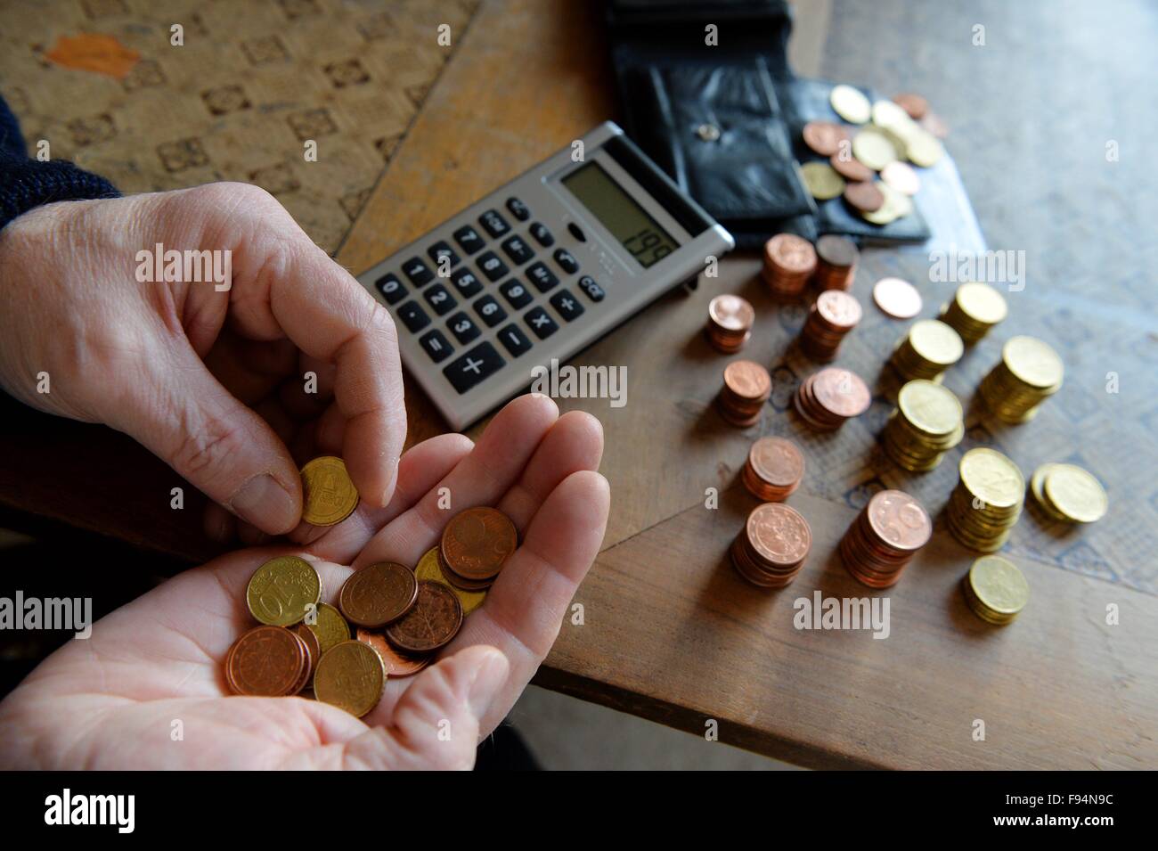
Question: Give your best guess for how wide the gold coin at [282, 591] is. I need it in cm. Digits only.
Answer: 2.1

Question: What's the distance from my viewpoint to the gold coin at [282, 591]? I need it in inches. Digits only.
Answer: 11.6

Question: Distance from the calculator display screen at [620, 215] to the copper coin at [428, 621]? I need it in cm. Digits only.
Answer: 15.1

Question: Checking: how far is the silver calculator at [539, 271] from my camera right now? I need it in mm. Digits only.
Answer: 354

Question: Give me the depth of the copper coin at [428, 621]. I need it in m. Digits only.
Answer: 0.299

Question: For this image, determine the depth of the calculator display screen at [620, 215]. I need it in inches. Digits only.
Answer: 14.3

